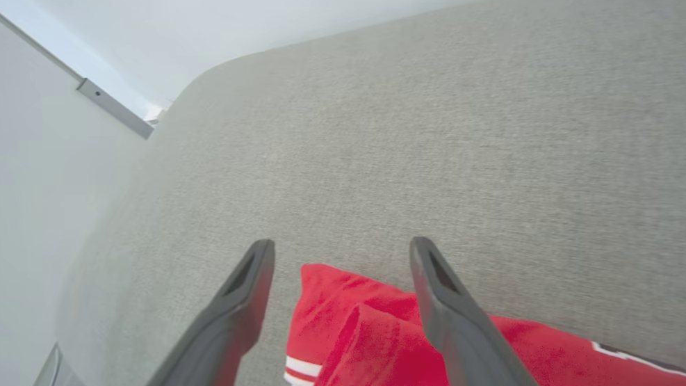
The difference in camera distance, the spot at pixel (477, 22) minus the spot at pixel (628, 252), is 167 millimetres.
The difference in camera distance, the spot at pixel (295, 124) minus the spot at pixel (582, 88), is 133 millimetres.
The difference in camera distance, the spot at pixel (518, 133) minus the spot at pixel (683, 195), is 66 millimetres.
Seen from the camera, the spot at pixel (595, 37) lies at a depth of 241 millimetres.
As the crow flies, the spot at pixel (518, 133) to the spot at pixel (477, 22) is 152 millimetres.
